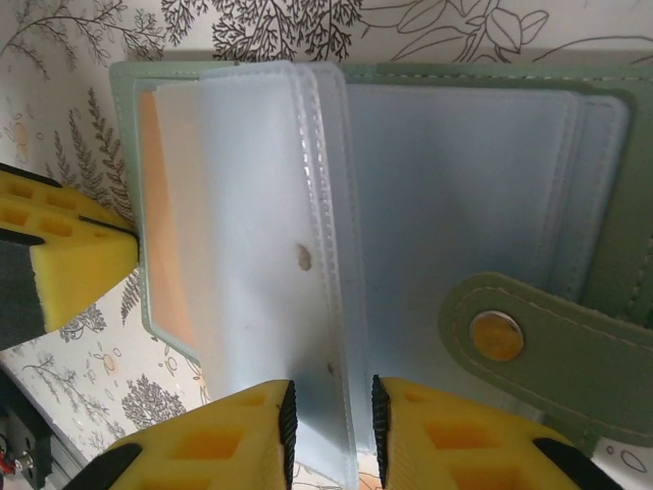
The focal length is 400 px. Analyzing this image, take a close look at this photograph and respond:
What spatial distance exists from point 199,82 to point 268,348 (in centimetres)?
7.1

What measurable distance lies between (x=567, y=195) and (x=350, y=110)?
1.93 inches

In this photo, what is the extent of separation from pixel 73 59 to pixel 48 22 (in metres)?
0.020

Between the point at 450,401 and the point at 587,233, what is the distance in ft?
0.138

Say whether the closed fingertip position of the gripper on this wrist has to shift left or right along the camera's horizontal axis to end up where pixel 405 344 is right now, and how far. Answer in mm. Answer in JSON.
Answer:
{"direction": "right", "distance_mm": 18}

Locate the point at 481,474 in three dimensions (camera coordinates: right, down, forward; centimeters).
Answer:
(2.2, 3.4, 5.8)

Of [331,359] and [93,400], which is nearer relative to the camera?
[331,359]

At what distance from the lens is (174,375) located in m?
0.172

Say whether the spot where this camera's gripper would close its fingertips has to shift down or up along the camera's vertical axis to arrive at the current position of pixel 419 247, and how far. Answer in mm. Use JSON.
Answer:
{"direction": "up", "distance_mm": 35}

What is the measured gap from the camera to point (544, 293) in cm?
7.0

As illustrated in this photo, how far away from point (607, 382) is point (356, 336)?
52 mm

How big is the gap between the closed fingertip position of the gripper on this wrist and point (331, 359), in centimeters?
0.8

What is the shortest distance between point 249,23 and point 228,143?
1.49 inches

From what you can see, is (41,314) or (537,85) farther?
(41,314)

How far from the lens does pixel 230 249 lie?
0.108 m

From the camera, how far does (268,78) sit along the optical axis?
82 mm

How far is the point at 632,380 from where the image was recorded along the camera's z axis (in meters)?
0.068

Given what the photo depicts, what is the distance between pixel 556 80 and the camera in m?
0.074

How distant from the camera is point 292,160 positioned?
85mm

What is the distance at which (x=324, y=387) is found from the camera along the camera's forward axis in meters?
0.099

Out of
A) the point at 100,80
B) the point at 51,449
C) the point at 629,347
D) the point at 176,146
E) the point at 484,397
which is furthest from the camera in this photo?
the point at 51,449

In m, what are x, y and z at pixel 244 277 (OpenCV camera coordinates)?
(-0.023, 0.009, 0.107)

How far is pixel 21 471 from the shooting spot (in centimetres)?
31.5

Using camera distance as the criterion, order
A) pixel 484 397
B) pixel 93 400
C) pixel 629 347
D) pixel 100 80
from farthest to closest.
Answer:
pixel 93 400 → pixel 100 80 → pixel 484 397 → pixel 629 347

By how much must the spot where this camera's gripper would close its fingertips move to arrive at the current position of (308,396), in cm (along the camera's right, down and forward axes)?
(-0.7, 0.4, 1.0)

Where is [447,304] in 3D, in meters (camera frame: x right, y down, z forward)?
(0.024, 0.012, 0.082)

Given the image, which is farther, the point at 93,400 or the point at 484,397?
the point at 93,400
